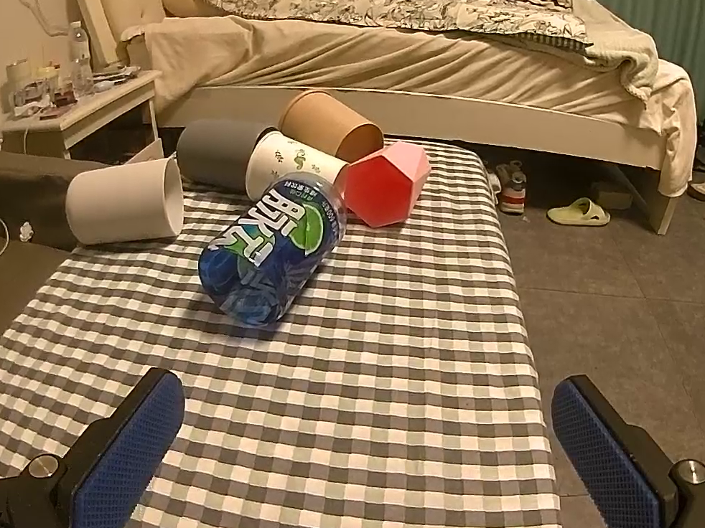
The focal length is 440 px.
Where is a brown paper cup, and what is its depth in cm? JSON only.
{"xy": [320, 121], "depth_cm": 43.4}
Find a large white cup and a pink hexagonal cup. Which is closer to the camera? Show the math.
Large white cup: pixel (137, 199), depth ≈ 33.1 cm
Pink hexagonal cup: pixel (384, 183), depth ≈ 37.8 cm
Comparison: 33.1 < 37.8
Closer to the camera: large white cup
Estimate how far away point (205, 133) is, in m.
0.42
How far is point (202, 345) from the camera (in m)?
0.27
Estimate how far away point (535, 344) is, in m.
0.97
